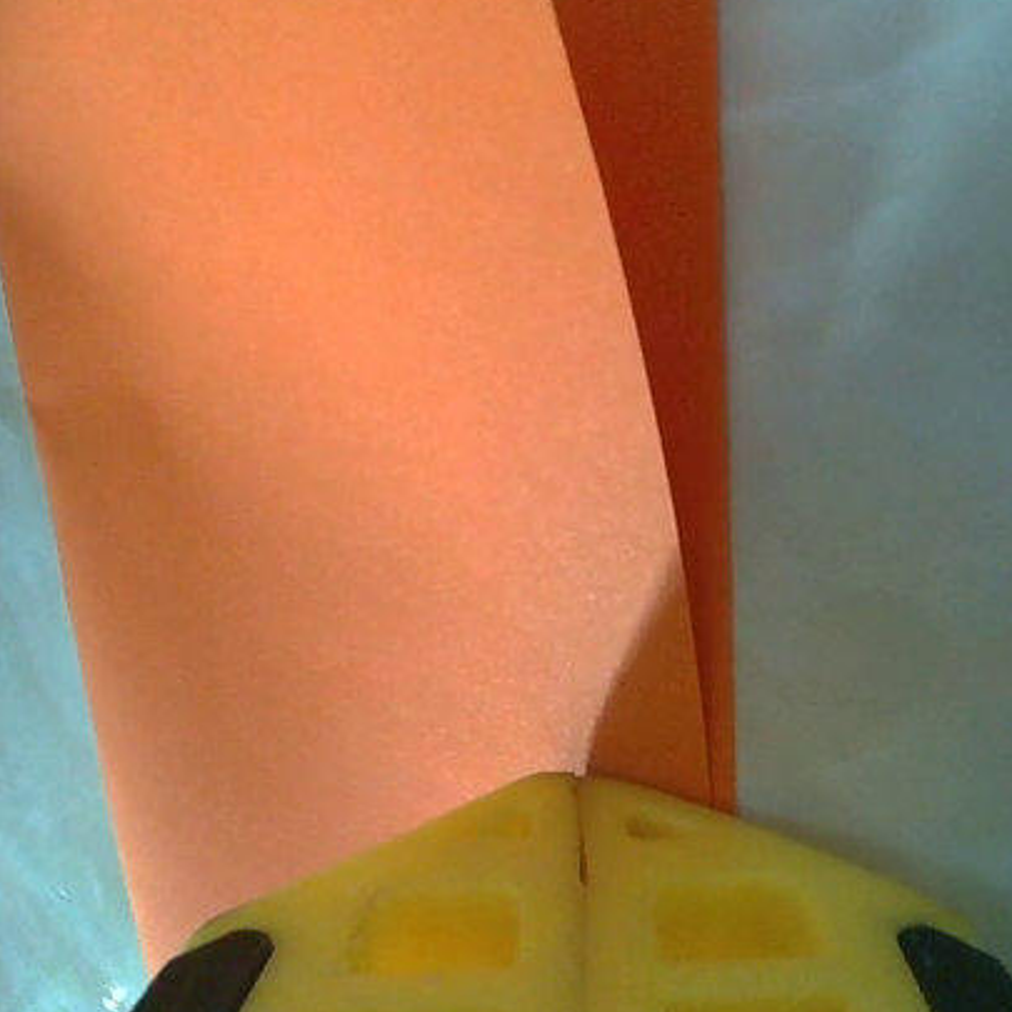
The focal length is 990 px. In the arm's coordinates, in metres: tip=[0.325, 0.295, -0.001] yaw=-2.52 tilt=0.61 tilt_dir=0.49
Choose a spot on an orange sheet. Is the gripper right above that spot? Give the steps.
Orange sheet: pixel (258, 78)
Where the gripper would land: (584, 824)
Error right in the picture ≈ -0.030 m
Error up in the picture ≈ 0.067 m
Picture right, in the arm's axes = (cos(yaw), sin(yaw)) = (cos(-2.52), sin(-2.52)) = (-0.813, -0.582)
Picture up, in the arm's axes = (-sin(yaw), cos(yaw)) = (0.582, -0.813)
Move = error right · picture right + error up · picture up = -0.030 · (-0.813, -0.582) + 0.067 · (0.582, -0.813) = (0.063, -0.037) m
Target = tip + move = (0.325, 0.295) + (0.063, -0.037) = (0.388, 0.258) m
Distance to move = √(0.063² + (-0.037)²) = 0.073 m
Lined up (within 0.02 m)? 0.073 ≥ 0.02, so no
